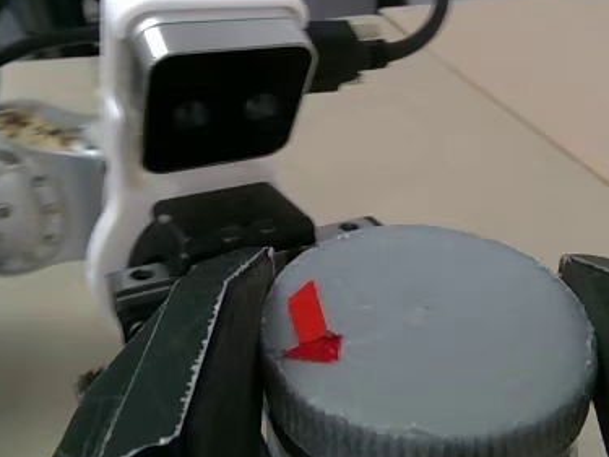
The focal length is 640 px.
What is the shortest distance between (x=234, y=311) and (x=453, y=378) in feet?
0.09

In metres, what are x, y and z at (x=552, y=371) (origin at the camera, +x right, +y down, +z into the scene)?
(0.031, 0.018, 0.079)

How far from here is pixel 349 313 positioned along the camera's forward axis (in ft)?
0.29

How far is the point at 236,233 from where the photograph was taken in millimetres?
172

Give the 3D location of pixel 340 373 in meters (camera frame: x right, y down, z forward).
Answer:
(0.005, 0.018, 0.080)

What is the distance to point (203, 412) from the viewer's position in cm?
6.4

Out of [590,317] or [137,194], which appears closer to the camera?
[590,317]

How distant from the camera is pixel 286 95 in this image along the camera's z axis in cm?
16.9

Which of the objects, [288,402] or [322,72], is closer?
[288,402]

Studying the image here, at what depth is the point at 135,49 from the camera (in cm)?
14.8

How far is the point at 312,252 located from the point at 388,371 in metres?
0.03

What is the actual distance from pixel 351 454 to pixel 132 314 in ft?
0.32

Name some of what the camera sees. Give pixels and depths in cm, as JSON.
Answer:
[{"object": "lid", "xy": [427, 350], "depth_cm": 8.3}]

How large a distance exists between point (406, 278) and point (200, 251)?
0.08 meters

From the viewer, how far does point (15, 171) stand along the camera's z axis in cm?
23.6

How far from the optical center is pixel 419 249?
3.99 inches

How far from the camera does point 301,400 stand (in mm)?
78

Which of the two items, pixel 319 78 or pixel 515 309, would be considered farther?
pixel 319 78
